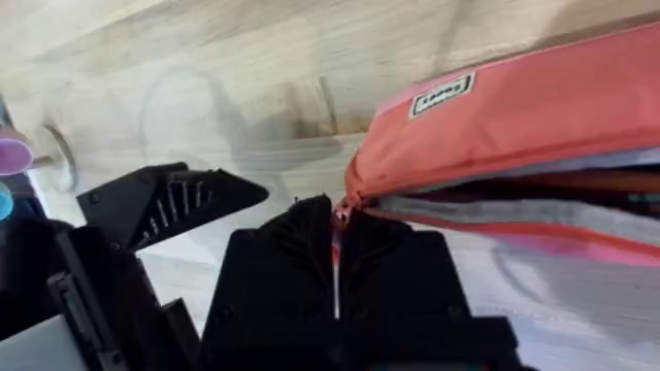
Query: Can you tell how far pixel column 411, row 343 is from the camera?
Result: 9.7 cm
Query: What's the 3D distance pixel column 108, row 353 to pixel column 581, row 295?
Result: 28.9 cm
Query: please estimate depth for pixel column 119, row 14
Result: 38.2 cm
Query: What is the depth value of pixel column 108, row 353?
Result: 21.4 cm
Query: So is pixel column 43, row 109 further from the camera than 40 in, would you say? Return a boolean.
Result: false
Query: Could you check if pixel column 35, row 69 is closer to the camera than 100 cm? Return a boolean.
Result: true
